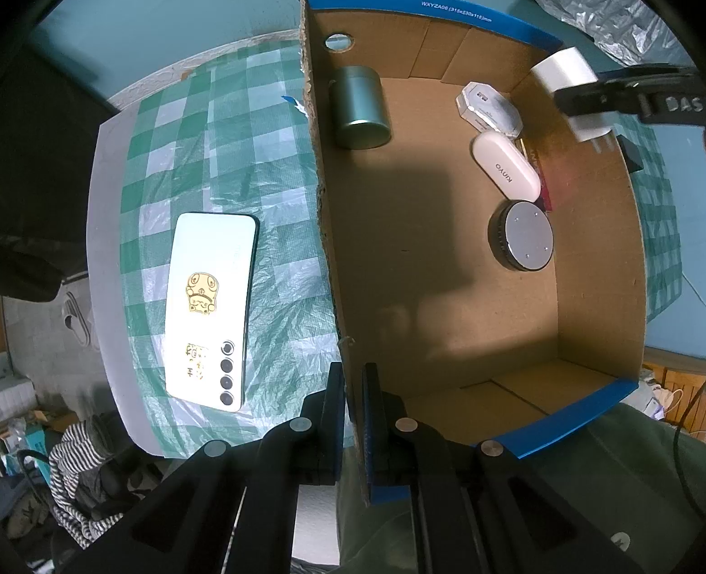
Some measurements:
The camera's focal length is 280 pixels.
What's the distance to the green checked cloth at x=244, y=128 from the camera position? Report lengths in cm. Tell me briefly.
Approximately 20.3 centimeters.
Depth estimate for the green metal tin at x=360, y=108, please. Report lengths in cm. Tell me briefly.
Depth: 16.7 centimeters.
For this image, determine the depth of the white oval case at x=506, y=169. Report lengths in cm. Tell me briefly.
Maybe 19.1 centimeters.
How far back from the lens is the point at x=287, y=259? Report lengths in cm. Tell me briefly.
That's 20.7 centimeters.
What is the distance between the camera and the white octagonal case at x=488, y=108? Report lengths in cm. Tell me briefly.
About 19.7 centimeters from the camera.
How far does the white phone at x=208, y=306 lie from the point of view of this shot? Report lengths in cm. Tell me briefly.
I'd estimate 19.8 centimeters.
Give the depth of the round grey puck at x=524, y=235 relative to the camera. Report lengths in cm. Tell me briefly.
19.1 centimeters, roughly.
